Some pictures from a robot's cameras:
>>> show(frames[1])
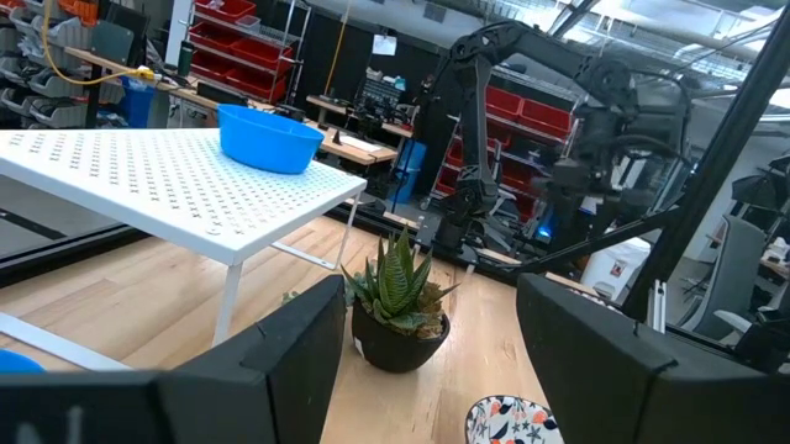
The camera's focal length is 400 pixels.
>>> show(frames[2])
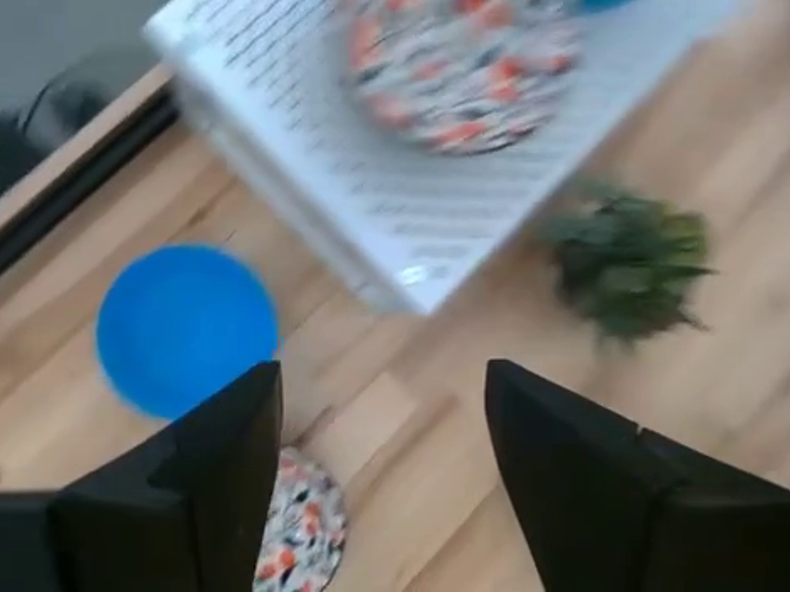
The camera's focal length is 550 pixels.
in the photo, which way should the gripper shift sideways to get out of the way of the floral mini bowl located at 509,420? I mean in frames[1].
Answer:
left
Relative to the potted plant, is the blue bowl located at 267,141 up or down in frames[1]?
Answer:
up
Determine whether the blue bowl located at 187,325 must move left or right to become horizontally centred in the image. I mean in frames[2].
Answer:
right
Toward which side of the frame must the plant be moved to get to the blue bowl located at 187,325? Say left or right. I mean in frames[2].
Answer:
left
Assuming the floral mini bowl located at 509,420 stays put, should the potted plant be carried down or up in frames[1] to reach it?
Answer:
down
